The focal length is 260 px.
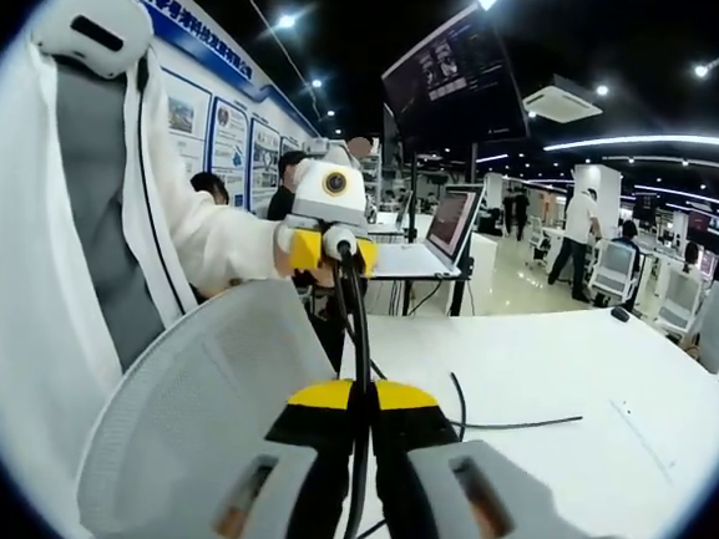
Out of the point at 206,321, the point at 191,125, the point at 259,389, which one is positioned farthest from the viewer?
the point at 191,125

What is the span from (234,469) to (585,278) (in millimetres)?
4032

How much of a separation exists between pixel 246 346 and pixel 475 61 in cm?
74.6

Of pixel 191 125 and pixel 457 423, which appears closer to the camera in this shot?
pixel 457 423

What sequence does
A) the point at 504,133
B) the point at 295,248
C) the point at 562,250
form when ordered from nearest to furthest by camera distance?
the point at 295,248 → the point at 504,133 → the point at 562,250

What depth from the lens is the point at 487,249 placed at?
1988 millimetres

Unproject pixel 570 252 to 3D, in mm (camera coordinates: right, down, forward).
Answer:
(3010, -232, 2874)

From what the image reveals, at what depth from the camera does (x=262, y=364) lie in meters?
0.32

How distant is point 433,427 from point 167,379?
0.750ft

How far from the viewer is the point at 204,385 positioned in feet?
0.72

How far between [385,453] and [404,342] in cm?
57.1

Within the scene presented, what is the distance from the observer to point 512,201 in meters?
4.85

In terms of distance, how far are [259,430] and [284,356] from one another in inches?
4.91

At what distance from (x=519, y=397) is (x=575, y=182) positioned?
652.5 centimetres

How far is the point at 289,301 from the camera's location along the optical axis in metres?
0.42

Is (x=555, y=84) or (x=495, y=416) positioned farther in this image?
(x=555, y=84)

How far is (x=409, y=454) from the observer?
5.6 centimetres

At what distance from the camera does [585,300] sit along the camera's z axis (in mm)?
2535

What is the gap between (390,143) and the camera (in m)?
1.41

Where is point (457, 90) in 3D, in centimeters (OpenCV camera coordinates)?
(26.0, -47.9, 54.6)

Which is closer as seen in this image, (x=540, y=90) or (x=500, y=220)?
(x=540, y=90)

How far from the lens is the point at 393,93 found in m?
0.84

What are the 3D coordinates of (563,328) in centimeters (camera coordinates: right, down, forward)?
(64.4, 19.1, 63.2)
